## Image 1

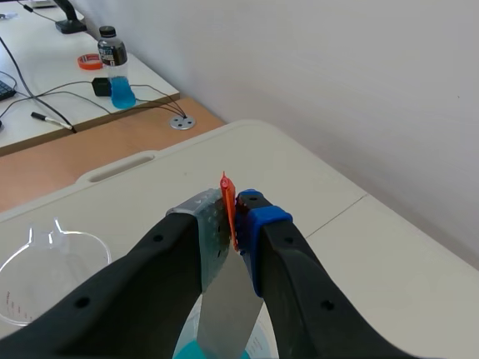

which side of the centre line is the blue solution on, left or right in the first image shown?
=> left
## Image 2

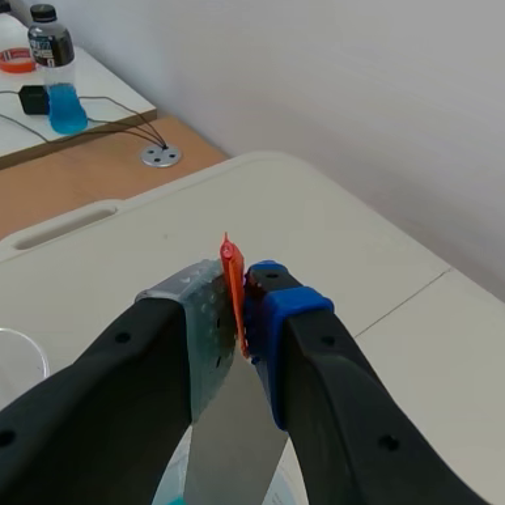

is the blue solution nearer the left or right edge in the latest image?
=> left
